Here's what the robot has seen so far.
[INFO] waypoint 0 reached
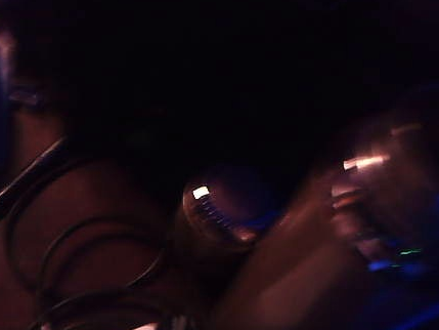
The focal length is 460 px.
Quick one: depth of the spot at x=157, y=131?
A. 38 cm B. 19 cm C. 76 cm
A. 38 cm
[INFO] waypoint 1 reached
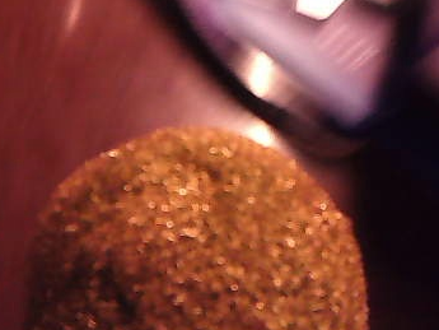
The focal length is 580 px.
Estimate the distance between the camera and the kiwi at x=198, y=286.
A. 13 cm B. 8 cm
B. 8 cm
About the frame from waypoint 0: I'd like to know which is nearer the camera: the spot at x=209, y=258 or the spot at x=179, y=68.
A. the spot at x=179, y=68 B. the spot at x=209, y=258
B. the spot at x=209, y=258
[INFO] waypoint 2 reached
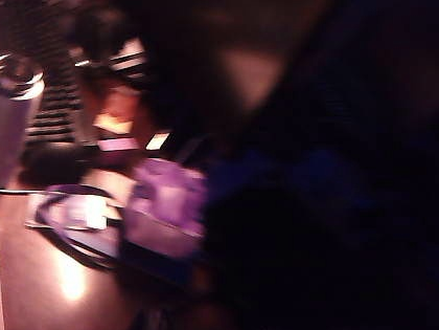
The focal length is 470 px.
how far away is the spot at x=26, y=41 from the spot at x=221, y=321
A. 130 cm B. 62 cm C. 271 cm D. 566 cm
B. 62 cm
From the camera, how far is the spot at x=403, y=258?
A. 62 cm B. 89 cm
B. 89 cm
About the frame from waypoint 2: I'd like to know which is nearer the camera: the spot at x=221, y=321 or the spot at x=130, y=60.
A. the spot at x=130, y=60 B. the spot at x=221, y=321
B. the spot at x=221, y=321
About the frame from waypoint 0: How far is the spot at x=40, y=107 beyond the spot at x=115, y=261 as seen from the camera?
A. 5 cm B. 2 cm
A. 5 cm
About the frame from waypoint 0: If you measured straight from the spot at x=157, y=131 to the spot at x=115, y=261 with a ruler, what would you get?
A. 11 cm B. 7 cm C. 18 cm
A. 11 cm
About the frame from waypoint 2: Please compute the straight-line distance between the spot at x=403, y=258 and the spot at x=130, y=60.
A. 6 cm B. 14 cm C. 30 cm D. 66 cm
D. 66 cm
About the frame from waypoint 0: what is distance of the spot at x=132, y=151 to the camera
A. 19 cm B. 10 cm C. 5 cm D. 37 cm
D. 37 cm
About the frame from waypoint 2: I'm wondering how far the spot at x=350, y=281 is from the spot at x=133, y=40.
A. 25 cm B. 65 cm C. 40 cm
B. 65 cm
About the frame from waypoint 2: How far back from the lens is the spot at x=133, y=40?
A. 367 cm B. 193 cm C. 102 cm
C. 102 cm
